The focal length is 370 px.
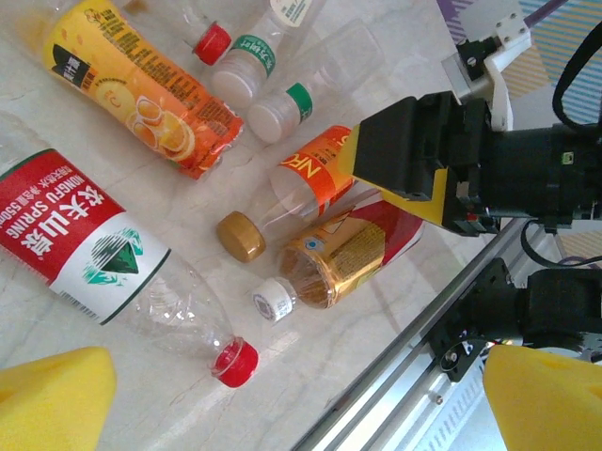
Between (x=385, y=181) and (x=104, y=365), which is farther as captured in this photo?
(x=385, y=181)

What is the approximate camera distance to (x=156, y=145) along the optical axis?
0.259m

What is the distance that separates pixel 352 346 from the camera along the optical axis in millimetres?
368

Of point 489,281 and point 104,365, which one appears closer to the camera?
point 104,365

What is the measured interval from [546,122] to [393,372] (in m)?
0.505

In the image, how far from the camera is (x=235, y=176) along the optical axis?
12.97 inches

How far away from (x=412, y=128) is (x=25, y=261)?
0.227 metres

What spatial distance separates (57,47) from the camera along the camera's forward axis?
22.3 cm

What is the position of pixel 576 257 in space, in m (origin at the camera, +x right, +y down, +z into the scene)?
(0.509, 0.057, 0.663)

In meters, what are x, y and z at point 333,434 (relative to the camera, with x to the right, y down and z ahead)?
(0.035, 0.191, 0.337)

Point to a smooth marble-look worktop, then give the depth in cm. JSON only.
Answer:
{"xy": [310, 365], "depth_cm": 33.8}

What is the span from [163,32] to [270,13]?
91 mm

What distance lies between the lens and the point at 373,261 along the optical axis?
0.314 meters

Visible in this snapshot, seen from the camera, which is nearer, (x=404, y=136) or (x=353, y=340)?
(x=404, y=136)

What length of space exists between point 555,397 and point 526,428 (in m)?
0.014

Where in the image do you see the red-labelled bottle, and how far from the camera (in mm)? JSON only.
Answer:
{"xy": [93, 248], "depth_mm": 202}

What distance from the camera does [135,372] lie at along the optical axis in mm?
259

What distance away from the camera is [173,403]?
0.881ft

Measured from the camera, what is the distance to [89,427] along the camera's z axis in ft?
0.274
